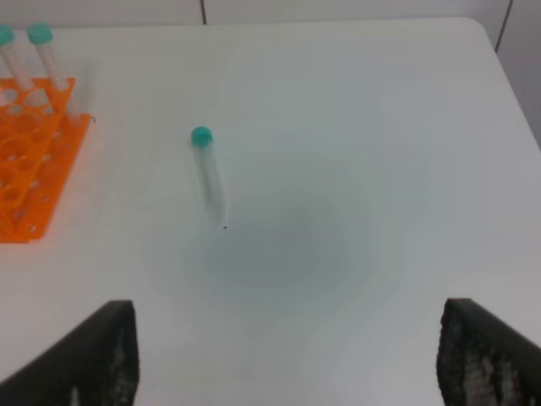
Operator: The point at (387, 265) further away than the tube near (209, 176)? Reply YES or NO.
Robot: NO.
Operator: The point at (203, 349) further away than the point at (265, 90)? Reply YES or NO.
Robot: NO.
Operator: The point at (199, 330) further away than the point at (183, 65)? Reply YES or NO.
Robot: NO.
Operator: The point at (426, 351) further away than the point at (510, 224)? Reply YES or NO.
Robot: NO.
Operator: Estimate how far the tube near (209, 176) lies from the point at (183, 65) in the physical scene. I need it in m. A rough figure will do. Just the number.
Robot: 0.19
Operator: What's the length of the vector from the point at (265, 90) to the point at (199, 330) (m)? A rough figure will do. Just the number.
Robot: 0.30
